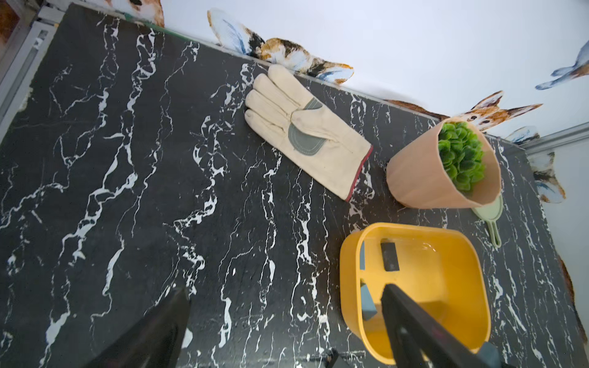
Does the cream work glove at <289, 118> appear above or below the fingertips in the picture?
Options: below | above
above
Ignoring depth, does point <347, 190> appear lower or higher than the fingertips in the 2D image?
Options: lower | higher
higher
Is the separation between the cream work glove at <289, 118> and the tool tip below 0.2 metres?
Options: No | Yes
No
